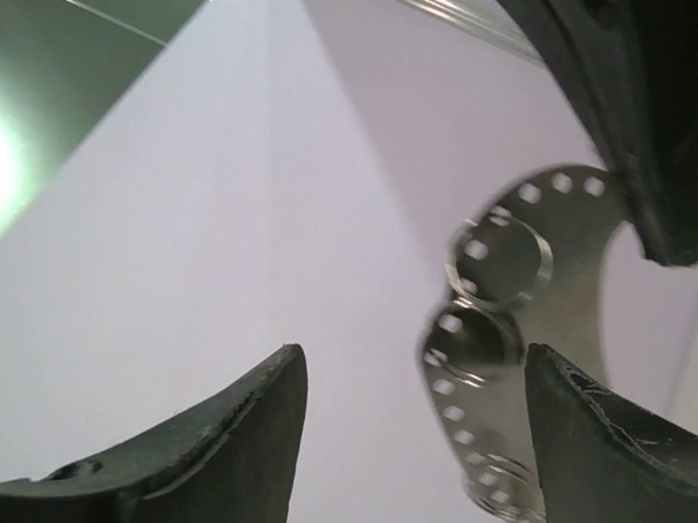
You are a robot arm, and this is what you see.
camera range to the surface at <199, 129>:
37 inches
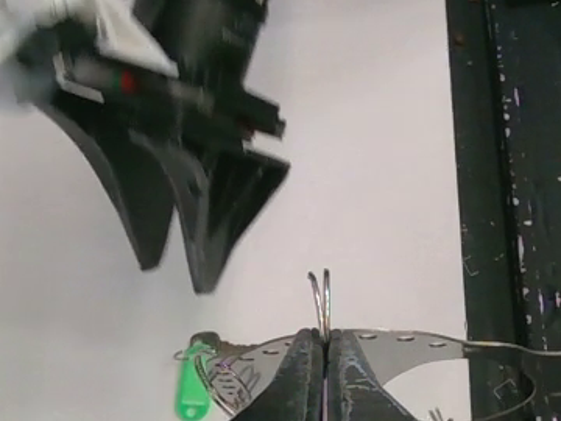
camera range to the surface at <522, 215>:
16 inches
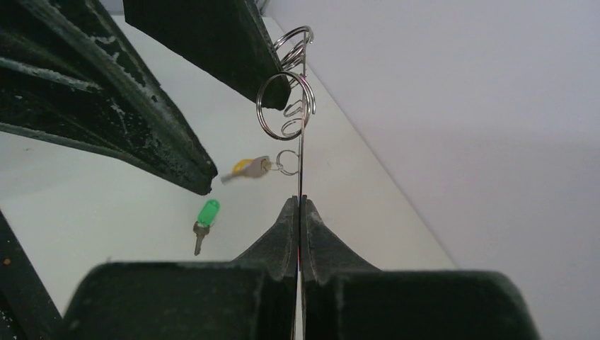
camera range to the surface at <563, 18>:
20 inches
